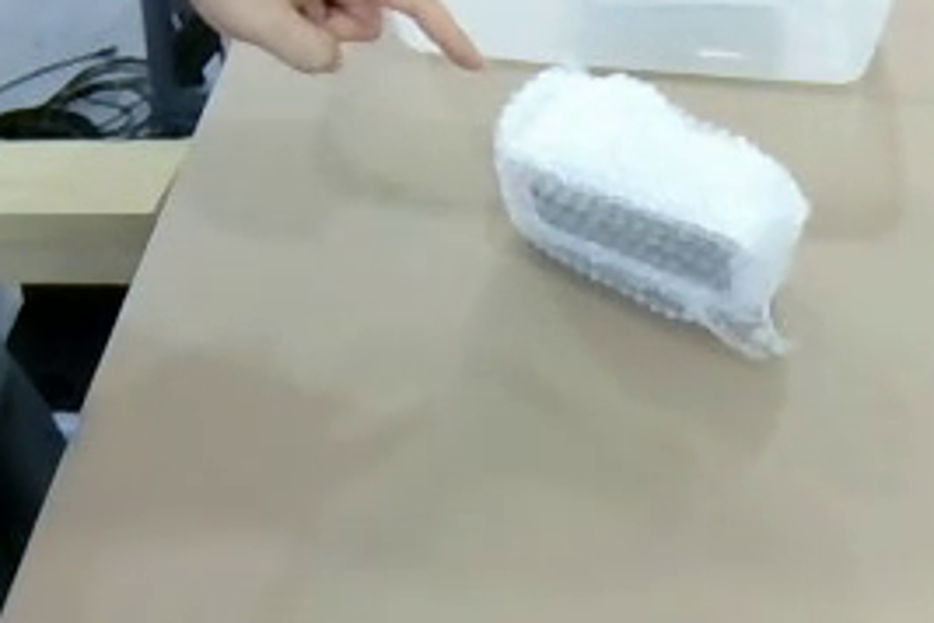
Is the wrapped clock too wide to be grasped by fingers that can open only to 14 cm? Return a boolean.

False

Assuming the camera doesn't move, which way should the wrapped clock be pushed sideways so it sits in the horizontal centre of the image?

Left.

